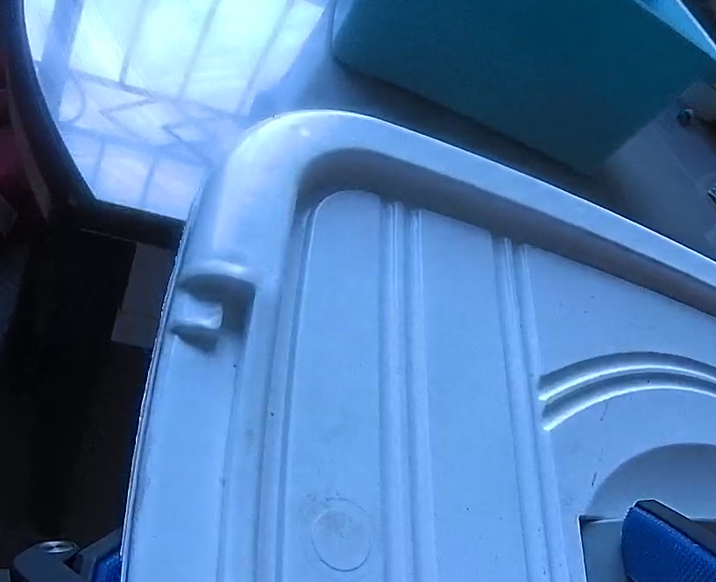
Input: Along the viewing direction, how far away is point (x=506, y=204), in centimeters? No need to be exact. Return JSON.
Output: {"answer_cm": 16}
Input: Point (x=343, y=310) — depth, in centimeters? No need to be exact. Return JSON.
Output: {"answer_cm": 13}
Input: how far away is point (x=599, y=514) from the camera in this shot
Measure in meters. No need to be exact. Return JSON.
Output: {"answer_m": 0.13}
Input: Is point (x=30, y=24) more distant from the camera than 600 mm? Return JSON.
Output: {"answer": false}
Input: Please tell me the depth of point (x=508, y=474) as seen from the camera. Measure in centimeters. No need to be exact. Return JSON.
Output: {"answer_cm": 12}
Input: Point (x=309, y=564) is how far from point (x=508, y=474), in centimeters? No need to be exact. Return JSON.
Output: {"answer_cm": 4}
